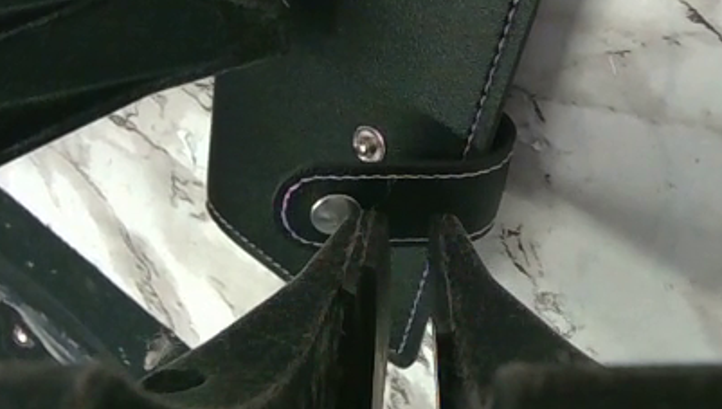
- For this image, determine the depth of the point at (54, 186). A rough figure will do. Don't use digits.
- Twelve inches
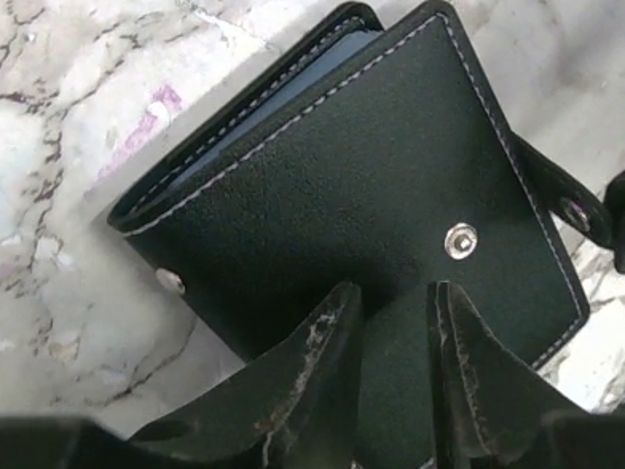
- For this image, determine the depth of the point at (391, 367). A rough figure will do. Don't use digits.
- Seven inches
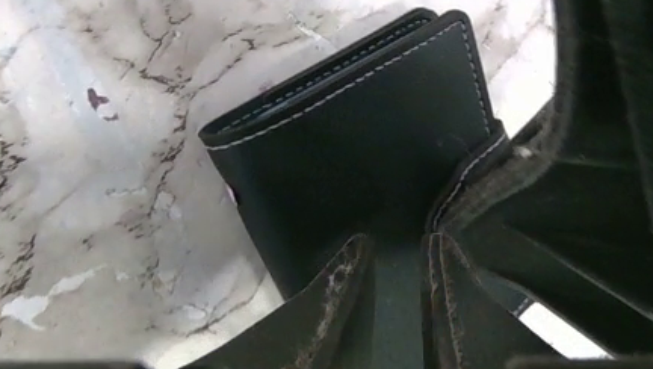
- For this image, determine the depth of the point at (260, 53). A rough figure will do. Don't use digits.
- Six inches
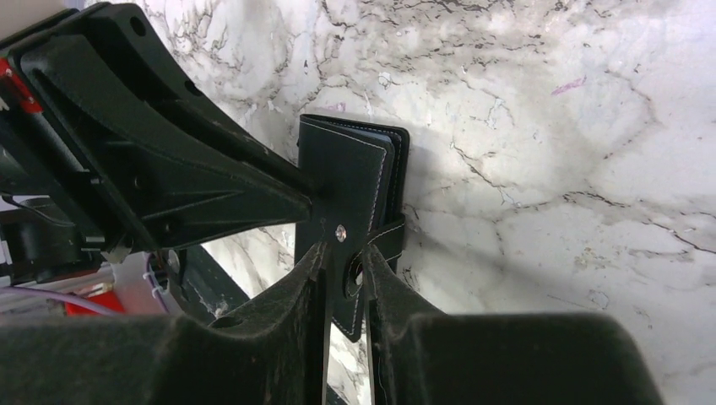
- For this image, determine the depth of the point at (496, 207). A rough figure will do. Don't use digits.
- Six inches
